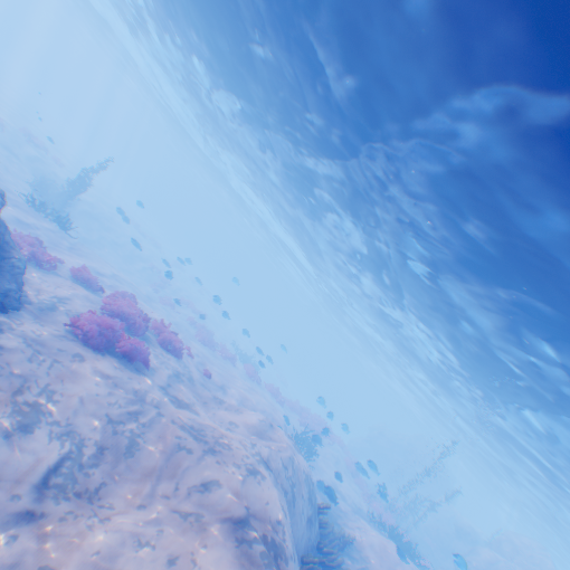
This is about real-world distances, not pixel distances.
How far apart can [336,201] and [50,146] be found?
104 ft

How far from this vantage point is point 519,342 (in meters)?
15.1

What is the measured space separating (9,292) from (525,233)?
14.3 m

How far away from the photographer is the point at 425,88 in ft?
31.9

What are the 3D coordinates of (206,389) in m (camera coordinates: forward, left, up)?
(13.38, 3.00, -3.99)

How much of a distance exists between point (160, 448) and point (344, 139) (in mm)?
13123

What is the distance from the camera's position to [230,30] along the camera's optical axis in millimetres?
16477

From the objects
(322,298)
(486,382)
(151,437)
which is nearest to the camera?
(151,437)

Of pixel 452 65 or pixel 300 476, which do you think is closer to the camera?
pixel 452 65

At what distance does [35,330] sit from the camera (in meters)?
8.60

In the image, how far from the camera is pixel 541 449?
2206 cm

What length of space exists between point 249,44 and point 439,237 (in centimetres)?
1163

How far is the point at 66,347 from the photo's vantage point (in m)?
8.83

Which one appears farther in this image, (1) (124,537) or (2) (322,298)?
(2) (322,298)

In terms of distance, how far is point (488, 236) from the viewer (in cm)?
1183

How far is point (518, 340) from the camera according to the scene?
15.0 m

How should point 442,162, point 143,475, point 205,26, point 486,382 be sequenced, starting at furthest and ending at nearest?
point 486,382
point 205,26
point 442,162
point 143,475

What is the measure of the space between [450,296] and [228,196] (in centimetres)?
4590

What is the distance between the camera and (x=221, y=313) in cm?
5140

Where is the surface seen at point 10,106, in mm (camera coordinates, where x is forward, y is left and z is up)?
(33623, 25706, 16609)

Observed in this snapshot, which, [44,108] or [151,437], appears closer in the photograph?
[151,437]

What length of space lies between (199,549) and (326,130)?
15.2 m

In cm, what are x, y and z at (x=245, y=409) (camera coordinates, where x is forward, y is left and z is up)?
(1338, 151, -475)
